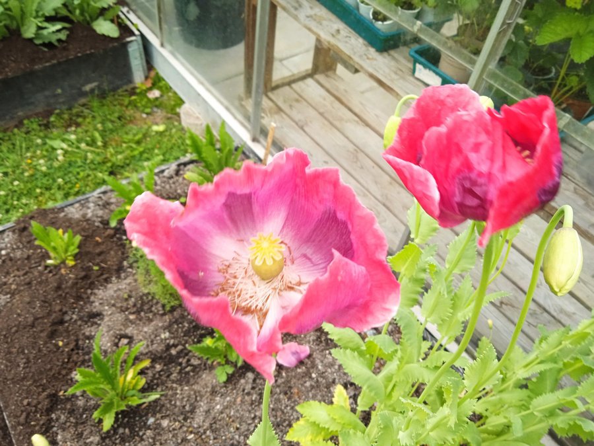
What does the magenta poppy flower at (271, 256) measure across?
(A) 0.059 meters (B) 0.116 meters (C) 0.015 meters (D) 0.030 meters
B
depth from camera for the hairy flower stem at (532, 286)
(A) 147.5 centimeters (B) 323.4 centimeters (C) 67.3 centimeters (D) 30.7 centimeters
D
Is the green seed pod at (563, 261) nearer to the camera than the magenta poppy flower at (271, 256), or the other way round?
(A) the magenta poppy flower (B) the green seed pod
B
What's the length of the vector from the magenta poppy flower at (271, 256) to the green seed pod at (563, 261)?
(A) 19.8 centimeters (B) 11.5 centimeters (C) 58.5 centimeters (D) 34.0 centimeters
B
